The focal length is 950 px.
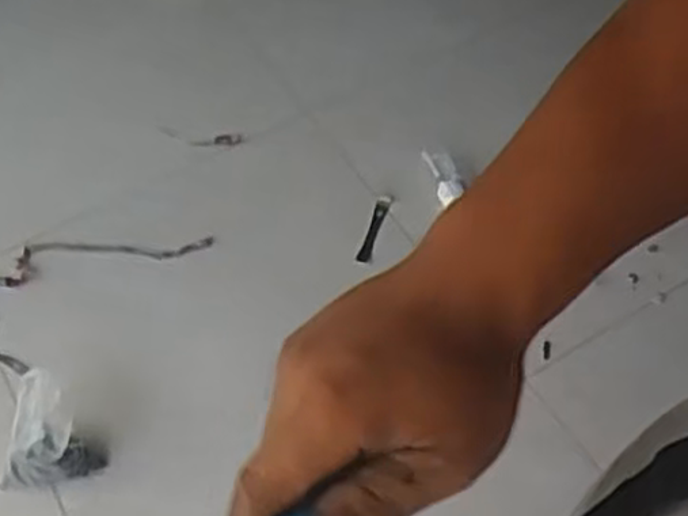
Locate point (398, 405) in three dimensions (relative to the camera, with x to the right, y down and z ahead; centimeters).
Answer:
(2.1, 5.5, 36.1)

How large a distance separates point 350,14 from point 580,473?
1.112 meters

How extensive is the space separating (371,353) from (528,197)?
100 mm

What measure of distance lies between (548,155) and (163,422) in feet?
4.300

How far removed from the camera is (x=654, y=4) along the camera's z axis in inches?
16.70

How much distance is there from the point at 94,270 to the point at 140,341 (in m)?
0.179

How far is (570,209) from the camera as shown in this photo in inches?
15.81

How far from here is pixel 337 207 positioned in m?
1.862

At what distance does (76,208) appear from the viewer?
1.831 meters

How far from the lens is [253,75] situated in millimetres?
2030

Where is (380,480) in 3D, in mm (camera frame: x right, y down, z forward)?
(14, 82, 355)

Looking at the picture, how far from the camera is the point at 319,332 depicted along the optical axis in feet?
1.267

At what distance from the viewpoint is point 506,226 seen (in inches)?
15.82

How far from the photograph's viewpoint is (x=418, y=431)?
360mm

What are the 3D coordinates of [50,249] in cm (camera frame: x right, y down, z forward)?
(-54.4, -1.9, 178.4)

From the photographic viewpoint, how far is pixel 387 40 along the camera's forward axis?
6.965ft

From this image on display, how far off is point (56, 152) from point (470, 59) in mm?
923

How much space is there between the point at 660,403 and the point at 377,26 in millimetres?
1020
